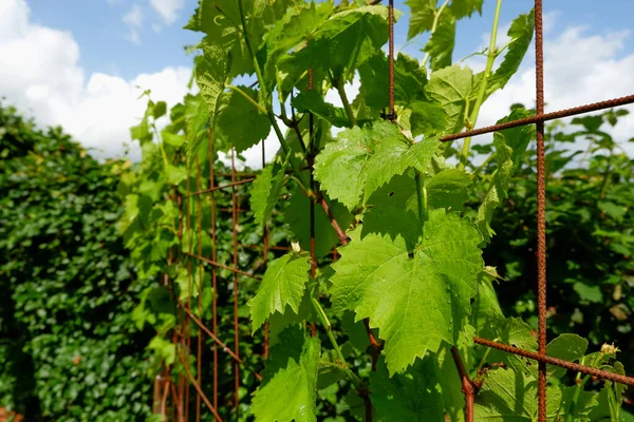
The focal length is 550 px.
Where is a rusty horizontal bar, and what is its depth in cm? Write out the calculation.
Pixel: (556, 362)
Edge pixels: (473, 339), (632, 383)
Span in the image = √((632 − 473)² + (383 − 339)²) = 165 px
Real span ≈ 12.1 cm
Distance = focal length × real span / span in the image = 550 × 12.1 / 165 = 40.3 cm
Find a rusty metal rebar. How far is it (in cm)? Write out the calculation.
Pixel: (213, 267)
Edge pixels: (209, 130), (216, 406)
Span in the image = √((216 − 209)² + (406 − 130)²) = 276 px
Real span ≈ 61.1 cm
Distance = focal length × real span / span in the image = 550 × 61.1 / 276 = 121.8 cm
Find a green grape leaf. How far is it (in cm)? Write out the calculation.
Pixel: (411, 286)
Edge pixels: (356, 318), (481, 237)
Span in the image = √((481 − 356)² + (318 − 237)²) = 149 px
Real span ≈ 12.3 cm
Distance = focal length × real span / span in the image = 550 × 12.3 / 149 = 45.4 cm
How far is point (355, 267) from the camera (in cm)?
47.6
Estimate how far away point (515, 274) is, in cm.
138.8
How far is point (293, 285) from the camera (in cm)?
55.0
